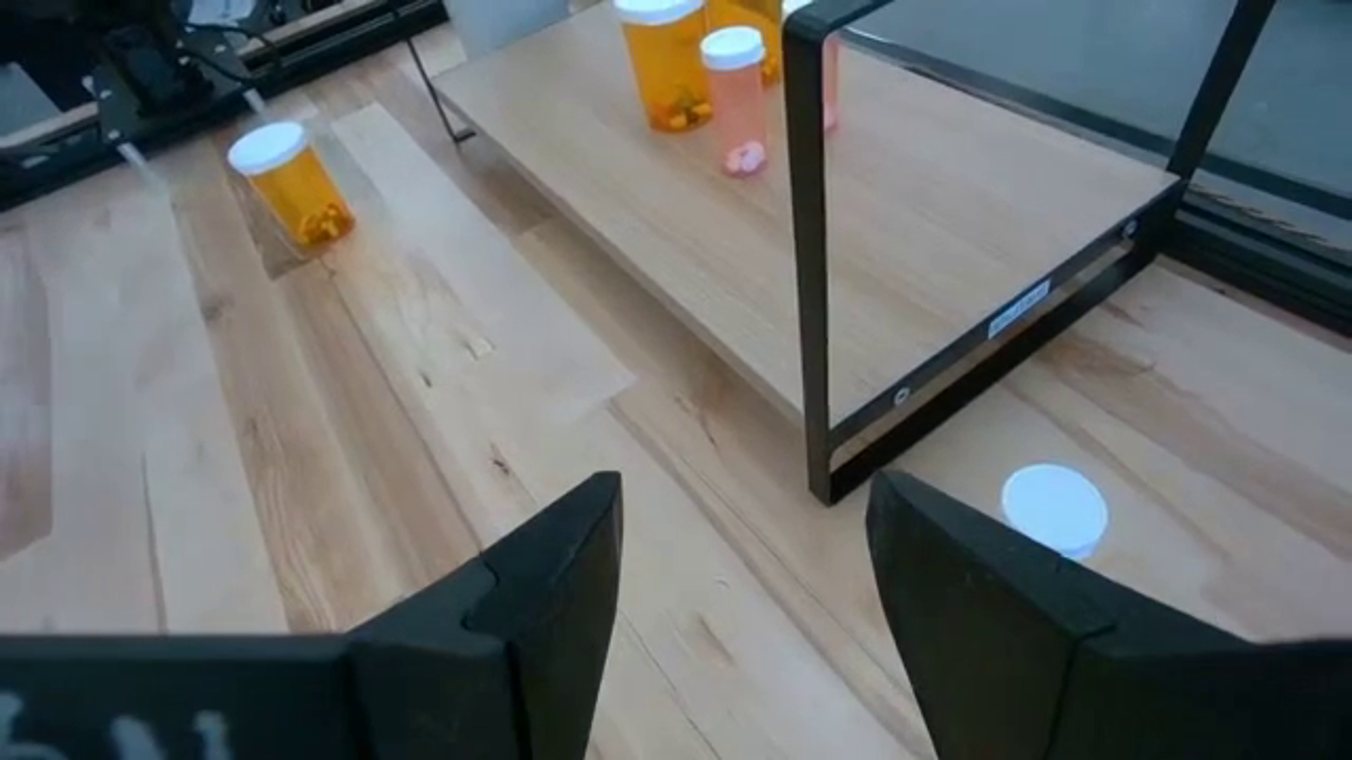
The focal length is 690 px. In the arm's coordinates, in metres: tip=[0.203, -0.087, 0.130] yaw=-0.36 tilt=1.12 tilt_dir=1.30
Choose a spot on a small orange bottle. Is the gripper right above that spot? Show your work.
Small orange bottle: pixel (275, 157)
Going straight down, the gripper lands at: (808, 751)
Offset right in the picture ≈ -0.266 m
Offset up in the picture ≈ 0.308 m
Picture right, in the arm's axes = (cos(yaw), sin(yaw)) = (cos(-0.36), sin(-0.36)) = (0.936, -0.352)
Picture up, in the arm's axes = (-sin(yaw), cos(yaw)) = (0.352, 0.936)
Move = offset right × picture right + offset up × picture up = -0.266 × (0.936, -0.352) + 0.308 × (0.352, 0.936) = (-0.141, 0.382) m
New position = tip + move = (0.203, -0.087) + (-0.141, 0.382) = (0.062, 0.295) m
Length of the move = √((-0.141)² + 0.382²) = 0.407 m
Lined up (within 0.02 m)? 0.407 ≥ 0.02, so no
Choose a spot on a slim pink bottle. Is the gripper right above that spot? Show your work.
Slim pink bottle: pixel (734, 45)
Going straight down, the gripper lands at: (808, 751)
Offset right in the picture ≈ 0.007 m (measured parallel to the ground, though from here the point appears left of the landing spot)
Offset up in the picture ≈ 0.246 m
Picture right, in the arm's axes = (cos(yaw), sin(yaw)) = (cos(-0.36), sin(-0.36)) = (0.936, -0.352)
Picture up, in the arm's axes = (-sin(yaw), cos(yaw)) = (0.352, 0.936)
Move = offset right × picture right + offset up × picture up = 0.007 × (0.936, -0.352) + 0.246 × (0.352, 0.936) = (0.093, 0.228) m
New position = tip + move = (0.203, -0.087) + (0.093, 0.228) = (0.296, 0.141) m
Length of the move = √(0.093² + 0.228²) = 0.246 m
Lined up (within 0.02 m)? 0.246 ≥ 0.02, so no
